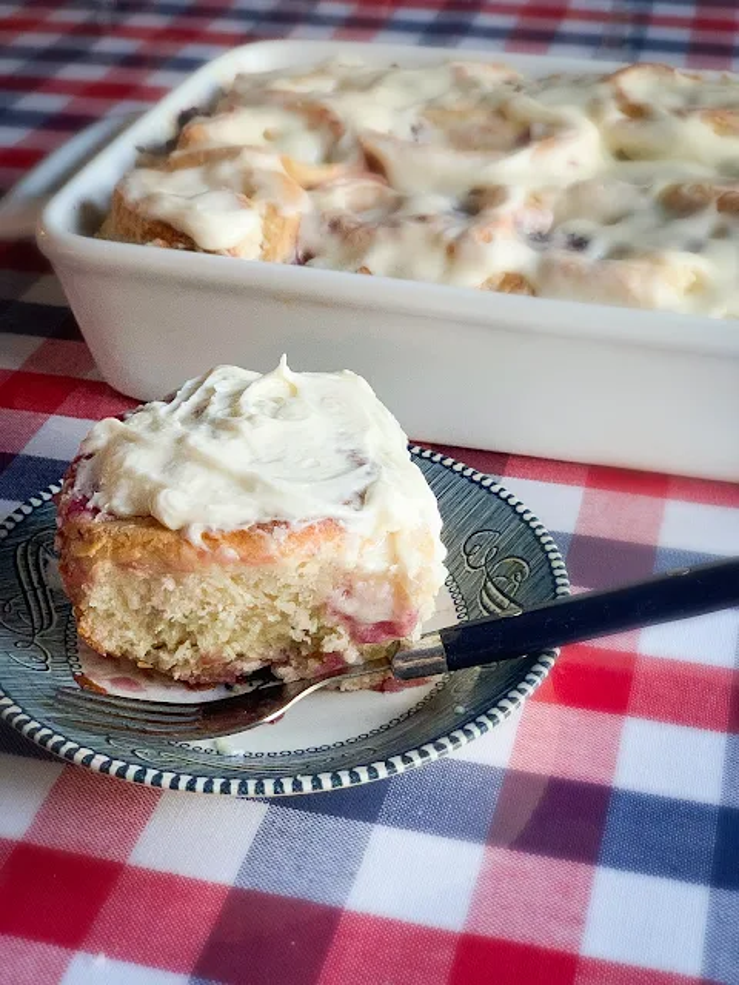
Estimate the camera's range to the white frosting swirl at x=260, y=456.
55 centimetres
whats closer to the camera point x=257, y=282 or point x=257, y=750
Point x=257, y=750
Work out how far point x=647, y=447 is from the camera's viewpoint.
66 centimetres
